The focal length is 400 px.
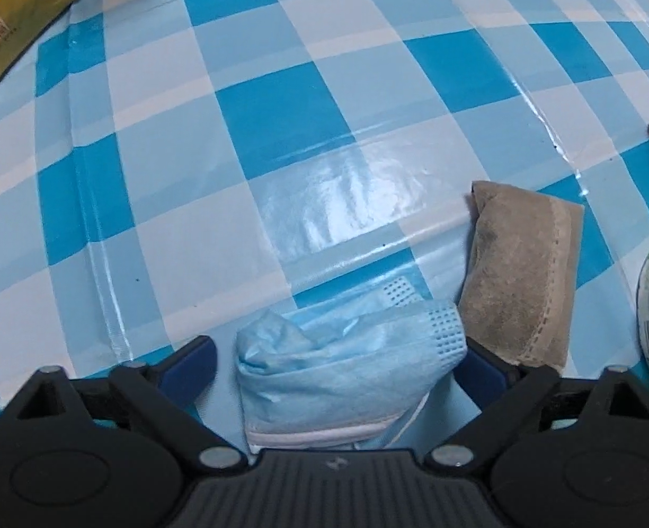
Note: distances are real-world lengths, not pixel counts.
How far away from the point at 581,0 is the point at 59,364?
46.0 centimetres

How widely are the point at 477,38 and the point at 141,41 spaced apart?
0.686 ft

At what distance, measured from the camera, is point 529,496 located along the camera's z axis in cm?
4.8

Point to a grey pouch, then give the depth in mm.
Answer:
(521, 273), 156 mm

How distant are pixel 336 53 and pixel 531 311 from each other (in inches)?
6.53

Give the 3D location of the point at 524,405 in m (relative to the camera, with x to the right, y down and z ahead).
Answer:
(0.043, 0.031, 0.075)

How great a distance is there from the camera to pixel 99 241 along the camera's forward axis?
164mm

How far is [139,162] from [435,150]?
147 mm

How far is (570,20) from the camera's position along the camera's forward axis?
0.225m

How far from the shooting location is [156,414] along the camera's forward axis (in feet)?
0.236

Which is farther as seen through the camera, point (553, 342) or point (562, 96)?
point (562, 96)

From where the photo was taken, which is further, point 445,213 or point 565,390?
point 445,213

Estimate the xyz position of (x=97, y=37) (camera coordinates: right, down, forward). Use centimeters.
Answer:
(-14.8, -14.3, 19.2)

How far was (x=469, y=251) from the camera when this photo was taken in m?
0.174

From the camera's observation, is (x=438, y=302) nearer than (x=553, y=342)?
Yes

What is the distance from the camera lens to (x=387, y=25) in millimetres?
204

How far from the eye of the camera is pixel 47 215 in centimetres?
16.5

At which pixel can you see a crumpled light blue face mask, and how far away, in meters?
(340, 362), 0.124 meters

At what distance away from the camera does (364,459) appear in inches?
2.47
